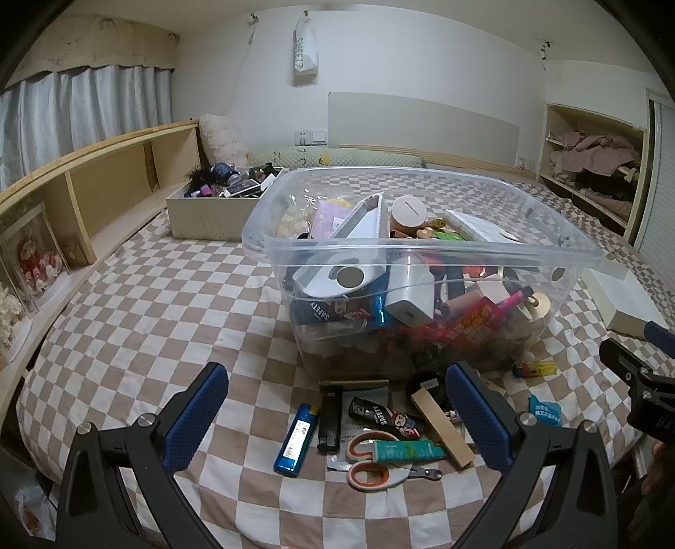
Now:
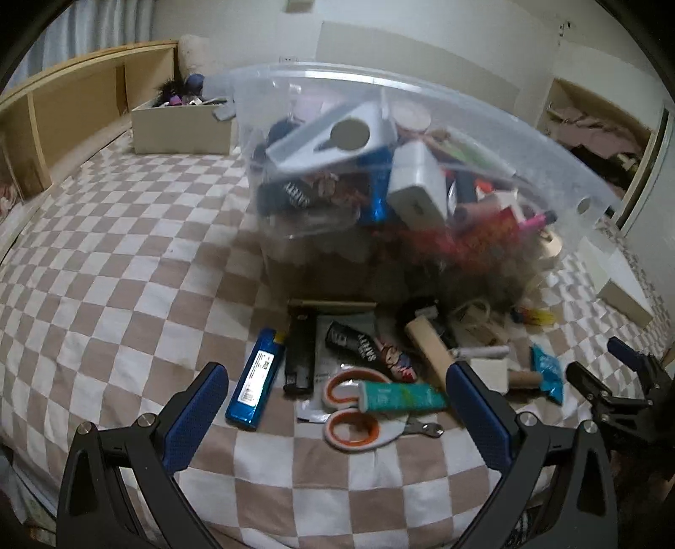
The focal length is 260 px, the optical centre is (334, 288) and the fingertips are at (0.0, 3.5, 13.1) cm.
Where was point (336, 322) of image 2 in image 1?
[357, 397]
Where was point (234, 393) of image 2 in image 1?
[280, 451]
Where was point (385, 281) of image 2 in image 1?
[395, 364]
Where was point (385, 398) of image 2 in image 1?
[392, 452]
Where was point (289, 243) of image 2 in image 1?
[317, 343]
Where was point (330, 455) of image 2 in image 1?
[352, 493]
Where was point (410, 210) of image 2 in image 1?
[404, 315]
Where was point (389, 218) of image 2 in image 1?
[390, 322]
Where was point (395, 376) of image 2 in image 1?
[402, 434]
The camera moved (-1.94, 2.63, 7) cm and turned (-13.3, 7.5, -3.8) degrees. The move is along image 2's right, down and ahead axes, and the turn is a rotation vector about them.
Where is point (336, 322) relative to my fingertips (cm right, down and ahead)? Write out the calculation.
In image 1: (357, 397)
Lens distortion: small
Without the rotation = (357, 397) rotated by (13.3, -7.5, 3.8) degrees = (318, 331)
Shift in x = 318 - 336 = -18 px
Pixels from centre = 318 - 334 = -16 px
Depth = (focal length * move right - pixels from centre * move ahead) / shift = (260 * (-1.94) - (-16) * 7) / (-18) = (-504.4 - (-112)) / (-18) = -392.4 / (-18) = 21.8 cm
Right of the camera = (x - centre x) * depth / focal length = (336 - 334) * 21.8 / 260 = 0.2 cm
Down from the camera = (y - centre y) * depth / focal length = (322 - 288) * 21.8 / 260 = 2.9 cm
From the fingertips = (right, down, depth) - fingertips = (0.2, 2.9, 21.8) - (0.0, 3.5, 13.1) = (0.2, -0.6, 8.7) cm
Between the fingers? no
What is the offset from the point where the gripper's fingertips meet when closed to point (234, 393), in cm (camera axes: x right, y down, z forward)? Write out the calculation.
In image 1: (280, 451)
Lens distortion: too large to triangulate
Depth by eye ≈ 16.7 cm
Right of the camera ≈ -7.2 cm
Down from the camera ≈ 7.5 cm
From the fingertips = (right, down, depth) - fingertips = (-7.2, 7.5, 16.7) - (0.0, 3.5, 13.1) = (-7.2, 4.0, 3.6) cm
Between the fingers? no
